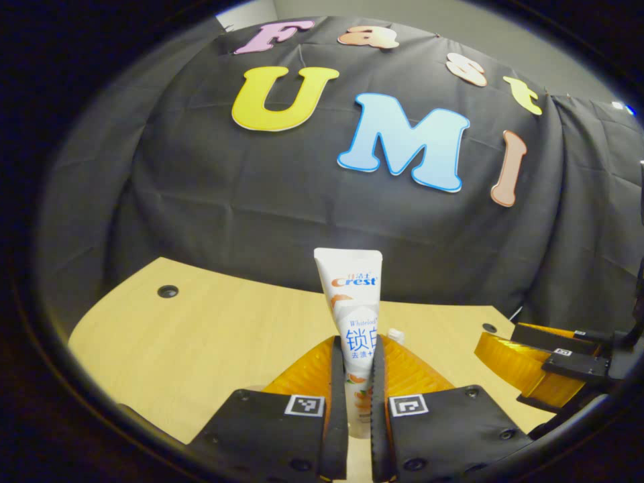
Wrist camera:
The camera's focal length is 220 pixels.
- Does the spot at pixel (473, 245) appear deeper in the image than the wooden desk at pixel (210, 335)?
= yes
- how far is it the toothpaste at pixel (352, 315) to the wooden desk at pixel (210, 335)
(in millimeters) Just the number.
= 353
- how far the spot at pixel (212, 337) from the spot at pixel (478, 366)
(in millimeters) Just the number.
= 540
